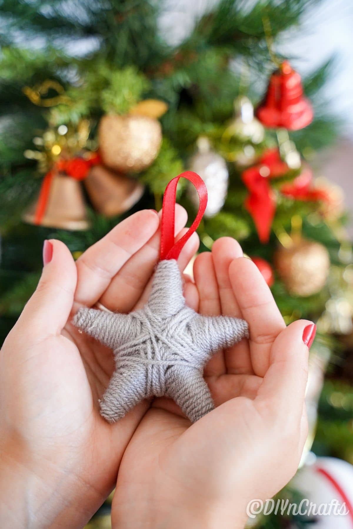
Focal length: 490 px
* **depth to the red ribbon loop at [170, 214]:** 0.259 metres
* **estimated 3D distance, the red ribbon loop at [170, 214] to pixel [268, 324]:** 0.076 metres
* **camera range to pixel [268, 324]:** 0.249 metres
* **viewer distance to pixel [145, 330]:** 0.246 metres
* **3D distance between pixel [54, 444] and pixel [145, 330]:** 0.069 metres
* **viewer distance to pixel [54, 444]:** 0.235 metres
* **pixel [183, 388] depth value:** 0.236 metres
